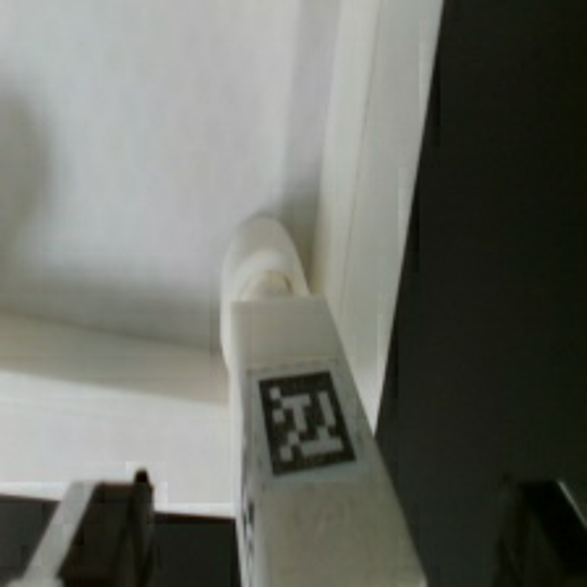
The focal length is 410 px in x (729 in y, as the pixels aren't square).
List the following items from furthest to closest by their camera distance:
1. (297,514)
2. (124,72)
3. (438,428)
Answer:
(438,428) → (124,72) → (297,514)

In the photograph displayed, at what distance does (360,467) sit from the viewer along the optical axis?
94 millimetres

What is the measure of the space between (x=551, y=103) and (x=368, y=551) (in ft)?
0.499

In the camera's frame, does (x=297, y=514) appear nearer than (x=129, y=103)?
Yes

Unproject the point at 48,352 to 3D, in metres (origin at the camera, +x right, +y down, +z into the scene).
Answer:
(-0.089, 0.013, 0.148)

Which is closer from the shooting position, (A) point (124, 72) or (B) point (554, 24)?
(A) point (124, 72)

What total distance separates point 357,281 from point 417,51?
4.7 centimetres

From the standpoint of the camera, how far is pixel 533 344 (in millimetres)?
200

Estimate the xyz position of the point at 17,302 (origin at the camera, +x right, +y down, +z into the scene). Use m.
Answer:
(-0.105, 0.003, 0.156)

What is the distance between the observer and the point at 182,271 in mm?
163

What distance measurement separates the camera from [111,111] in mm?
148

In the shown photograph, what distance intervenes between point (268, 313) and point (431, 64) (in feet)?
0.231

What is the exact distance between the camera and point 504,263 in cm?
18.8

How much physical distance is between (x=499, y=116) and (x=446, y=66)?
1.09 inches

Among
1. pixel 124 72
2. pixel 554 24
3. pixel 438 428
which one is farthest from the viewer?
pixel 438 428

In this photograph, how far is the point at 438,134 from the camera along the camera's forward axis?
6.71 inches

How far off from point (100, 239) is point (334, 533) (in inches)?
4.53

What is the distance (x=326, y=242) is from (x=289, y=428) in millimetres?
60

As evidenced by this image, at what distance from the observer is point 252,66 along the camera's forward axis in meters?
0.152

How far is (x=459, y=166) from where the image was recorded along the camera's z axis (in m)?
0.175

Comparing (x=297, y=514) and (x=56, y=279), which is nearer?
(x=297, y=514)

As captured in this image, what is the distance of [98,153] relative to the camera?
0.491 ft

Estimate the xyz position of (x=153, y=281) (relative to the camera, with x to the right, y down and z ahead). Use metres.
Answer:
(-0.056, -0.002, 0.162)
